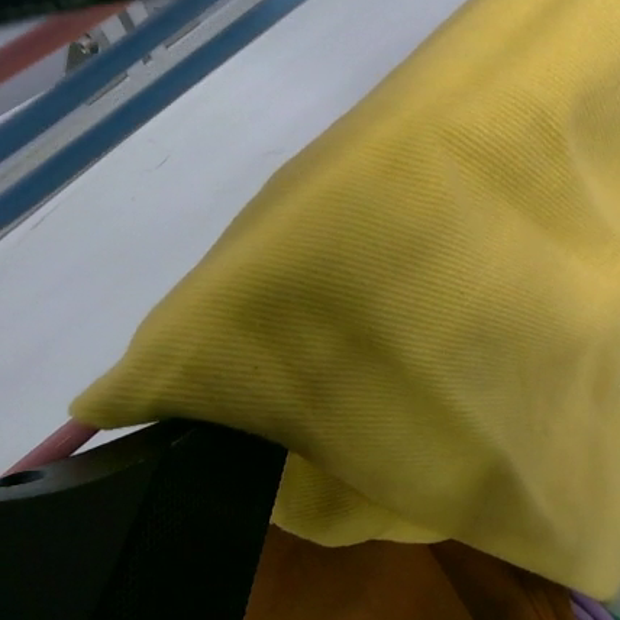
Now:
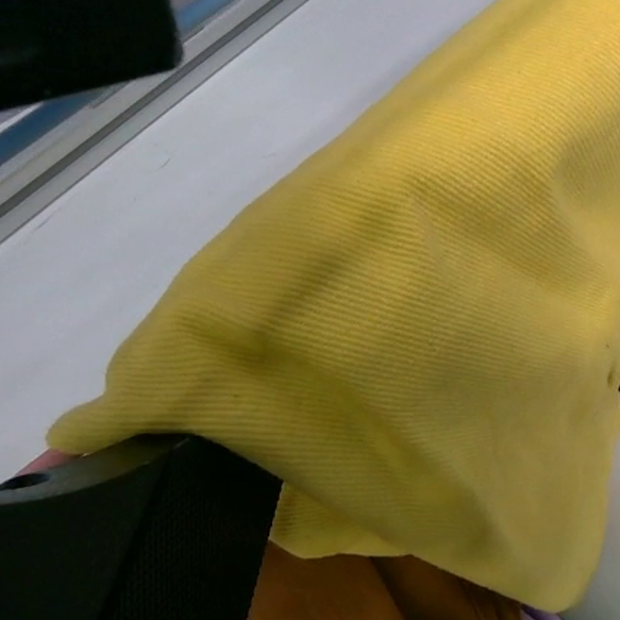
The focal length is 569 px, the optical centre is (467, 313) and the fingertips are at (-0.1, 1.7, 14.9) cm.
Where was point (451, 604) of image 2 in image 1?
[505, 588]
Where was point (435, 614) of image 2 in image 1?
[492, 597]
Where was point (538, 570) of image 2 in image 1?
[575, 549]
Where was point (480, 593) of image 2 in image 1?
[527, 578]
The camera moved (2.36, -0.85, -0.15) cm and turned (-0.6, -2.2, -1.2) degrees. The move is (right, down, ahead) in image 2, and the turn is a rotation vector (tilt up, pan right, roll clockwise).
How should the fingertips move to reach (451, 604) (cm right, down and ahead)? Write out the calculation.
In image 1: (505, 588)
Lens distortion: small
With the camera's turn undone = (505, 588) rotated by (0.6, 2.2, 1.2) degrees = (521, 582)
Disparity in x = 521 - 451 = 70 px
Pixels from centre = 521 - 467 = 54 px
Depth = (focal length * move right - pixels from centre * move ahead) / disparity = (569 * 2.36 - 54 * (-0.15)) / 70 = (1342.84 - (-8.1)) / 70 = 1350.94 / 70 = 19.3 cm
Right of the camera = (x - centre x) * depth / focal length = (451 - 467) * 19.3 / 569 = -0.5 cm
Down from the camera = (y - centre y) * depth / focal length = (604 - 313) * 19.3 / 569 = 9.9 cm
From the fingertips = (right, down, depth) - fingertips = (-0.5, 9.9, 19.3) - (-0.1, 1.7, 14.9) = (-0.4, 8.2, 4.4) cm
Between the fingers? no
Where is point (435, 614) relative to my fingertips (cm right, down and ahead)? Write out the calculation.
In image 1: (492, 597)
Lens distortion: small
With the camera's turn undone = (492, 597) rotated by (0.6, 2.2, 1.2) degrees = (508, 591)
Disparity in x = 508 - 435 = 73 px
Pixels from centre = 508 - 467 = 41 px
Depth = (focal length * move right - pixels from centre * move ahead) / disparity = (569 * 2.36 - 41 * (-0.15)) / 73 = (1342.84 - (-6.15)) / 73 = 1348.99 / 73 = 18.5 cm
Right of the camera = (x - centre x) * depth / focal length = (435 - 467) * 18.5 / 569 = -1.0 cm
Down from the camera = (y - centre y) * depth / focal length = (614 - 313) * 18.5 / 569 = 9.8 cm
From the fingertips = (right, down, depth) - fingertips = (-1.0, 9.8, 18.5) - (-0.1, 1.7, 14.9) = (-0.9, 8.1, 3.6) cm
Between the fingers? no
